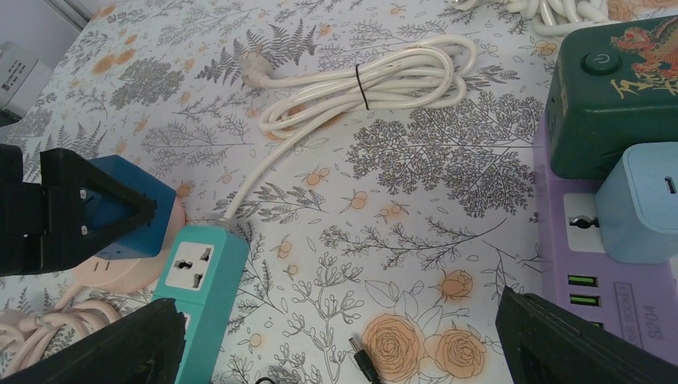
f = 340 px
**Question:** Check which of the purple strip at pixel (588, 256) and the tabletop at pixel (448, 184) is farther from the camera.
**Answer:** tabletop

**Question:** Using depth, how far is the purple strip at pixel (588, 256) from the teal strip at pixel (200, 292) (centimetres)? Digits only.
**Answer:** 23.7

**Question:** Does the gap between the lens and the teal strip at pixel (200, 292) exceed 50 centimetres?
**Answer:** No.

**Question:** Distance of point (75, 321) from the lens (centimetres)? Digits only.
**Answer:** 28.1

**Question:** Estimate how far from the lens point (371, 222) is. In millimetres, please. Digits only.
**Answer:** 255

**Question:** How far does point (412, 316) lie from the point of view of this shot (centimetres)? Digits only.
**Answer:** 21.6

